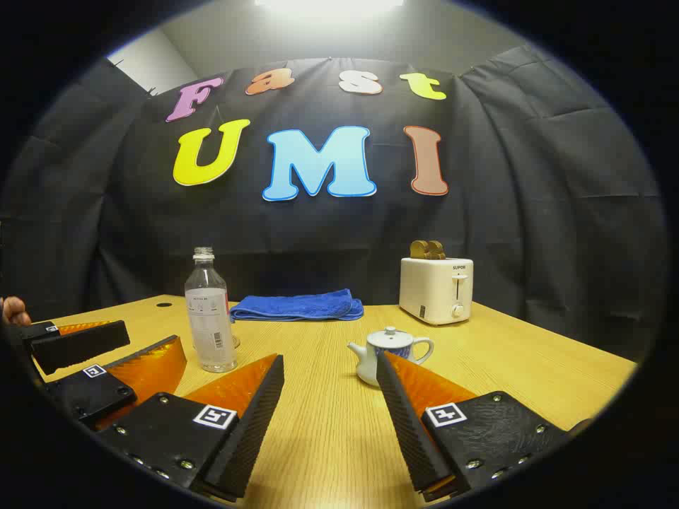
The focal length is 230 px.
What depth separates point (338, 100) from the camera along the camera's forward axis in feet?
2.300

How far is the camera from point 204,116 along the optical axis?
2.174 feet

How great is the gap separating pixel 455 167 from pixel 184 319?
1.040 meters

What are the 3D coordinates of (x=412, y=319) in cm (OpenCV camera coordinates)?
(18.8, 18.5, 53.3)

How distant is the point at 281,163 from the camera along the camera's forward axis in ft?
2.206

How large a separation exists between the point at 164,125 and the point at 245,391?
1.187 m

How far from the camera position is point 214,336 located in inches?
9.53

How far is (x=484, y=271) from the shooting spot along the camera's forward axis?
2.221 feet

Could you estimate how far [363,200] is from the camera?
0.688m

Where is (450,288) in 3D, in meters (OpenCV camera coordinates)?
(0.243, 0.082, 0.449)

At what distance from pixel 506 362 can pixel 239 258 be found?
749 millimetres

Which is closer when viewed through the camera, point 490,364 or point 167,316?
point 490,364

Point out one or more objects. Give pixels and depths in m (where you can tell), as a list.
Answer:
- folded blue towel (298, 306): 0.568 m
- teapot (372, 362)
- wooden bench (327, 438)
- white toaster (438, 289): 0.457 m

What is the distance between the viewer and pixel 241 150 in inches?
26.15

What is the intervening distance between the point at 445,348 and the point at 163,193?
99.2 cm

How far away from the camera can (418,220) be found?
70.1cm

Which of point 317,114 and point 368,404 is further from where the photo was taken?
point 317,114
